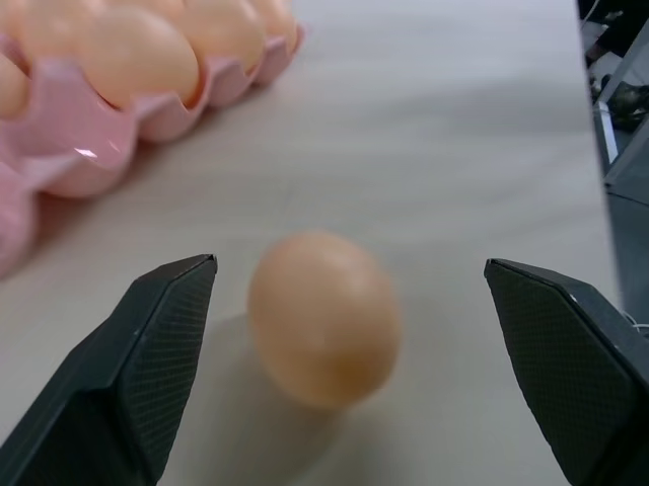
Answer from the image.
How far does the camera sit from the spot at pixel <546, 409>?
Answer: 74 mm.
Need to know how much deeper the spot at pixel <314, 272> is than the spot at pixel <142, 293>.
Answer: 35 mm.
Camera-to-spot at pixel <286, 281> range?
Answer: 108 mm.
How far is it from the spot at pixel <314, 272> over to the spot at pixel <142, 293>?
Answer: 47 mm.
